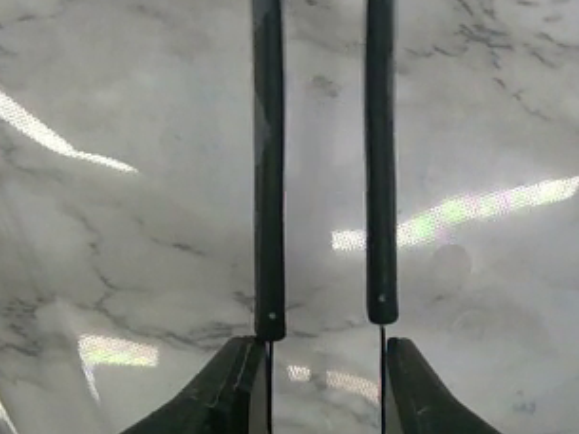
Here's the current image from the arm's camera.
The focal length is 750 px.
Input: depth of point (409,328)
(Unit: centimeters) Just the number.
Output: 20.4
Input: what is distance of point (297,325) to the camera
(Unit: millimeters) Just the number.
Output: 203
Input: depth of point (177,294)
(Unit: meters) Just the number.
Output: 0.200
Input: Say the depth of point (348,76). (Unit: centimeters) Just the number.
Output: 19.4
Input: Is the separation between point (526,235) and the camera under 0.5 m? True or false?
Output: True.
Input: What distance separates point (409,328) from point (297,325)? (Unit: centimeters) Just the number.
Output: 3.1
